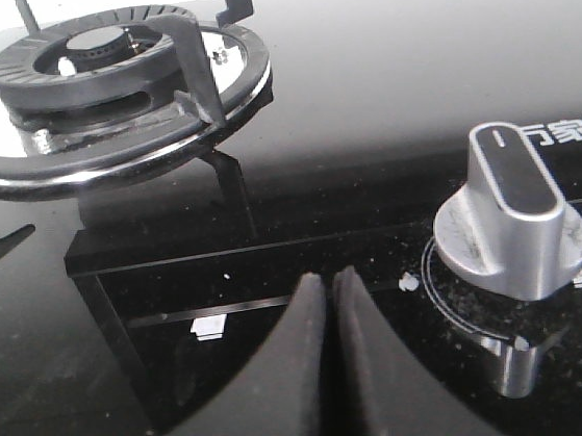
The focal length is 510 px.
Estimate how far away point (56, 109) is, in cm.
27.0
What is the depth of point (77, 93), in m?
0.263
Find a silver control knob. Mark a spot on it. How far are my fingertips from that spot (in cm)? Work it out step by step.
Where the fingertips would meet: at (327, 311), depth ≈ 11.6 cm
Silver control knob: at (508, 212), depth ≈ 12.8 cm
Forward = object depth - fingertip depth = 12.8 - 11.6 = 1.2 cm
Right of the fingertips ≈ 4.5 cm
Down from the fingertips ≈ -2.1 cm
Total distance = sqrt(forward^2 + right^2 + down^2) = sqrt(1.2^2 + 4.5^2 + (-2.1)^2) = 5.1 cm
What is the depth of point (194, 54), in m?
0.228
